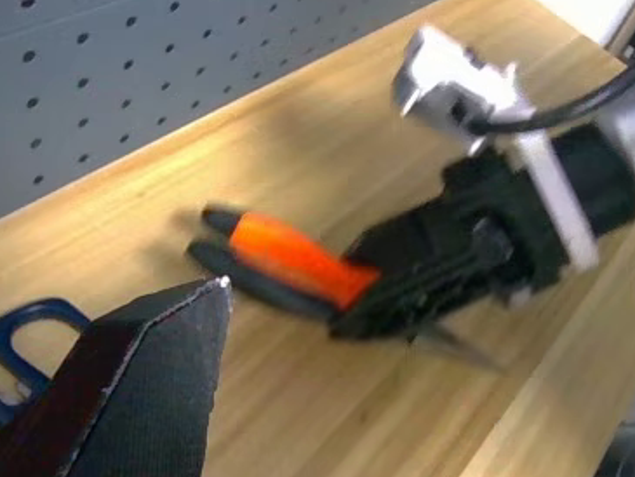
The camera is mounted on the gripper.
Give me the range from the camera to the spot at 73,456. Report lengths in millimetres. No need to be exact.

approx. 64 mm

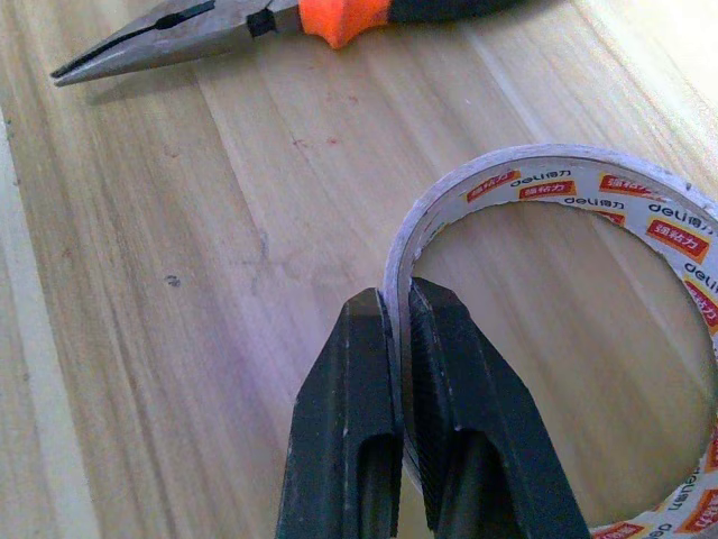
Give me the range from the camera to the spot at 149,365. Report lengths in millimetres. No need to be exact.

approx. 108 mm

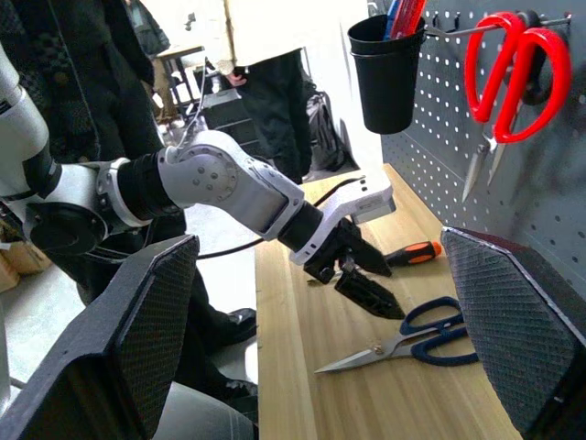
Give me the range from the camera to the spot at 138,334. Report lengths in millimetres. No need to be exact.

approx. 65 mm

